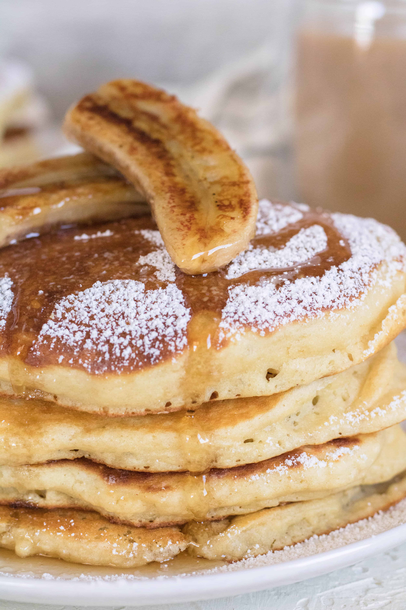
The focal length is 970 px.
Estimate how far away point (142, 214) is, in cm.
32.9
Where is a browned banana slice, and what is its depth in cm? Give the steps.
Pixel: (172, 169)
Opposite edges: (99, 89), (243, 248)
Apparent size = sqrt((243 - 99)**2 + (248 - 89)**2) = 215 px
Actual size ~ 6.7 cm
Depth = focal length * actual size / apparent size = 970 * 6.7 / 215 = 30.2 cm
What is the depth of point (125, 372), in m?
0.26
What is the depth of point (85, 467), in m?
0.28
